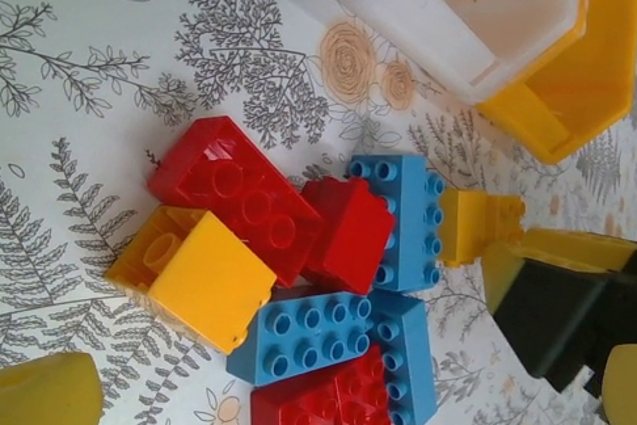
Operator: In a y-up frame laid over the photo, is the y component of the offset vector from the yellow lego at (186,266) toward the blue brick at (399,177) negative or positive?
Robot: Positive
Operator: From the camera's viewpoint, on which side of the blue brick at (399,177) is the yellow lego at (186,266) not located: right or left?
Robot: Right
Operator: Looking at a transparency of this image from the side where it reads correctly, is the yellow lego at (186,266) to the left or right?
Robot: Left
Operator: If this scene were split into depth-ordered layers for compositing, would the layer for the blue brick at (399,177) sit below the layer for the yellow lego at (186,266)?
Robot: Yes
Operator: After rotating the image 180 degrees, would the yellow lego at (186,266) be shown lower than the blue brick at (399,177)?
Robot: No
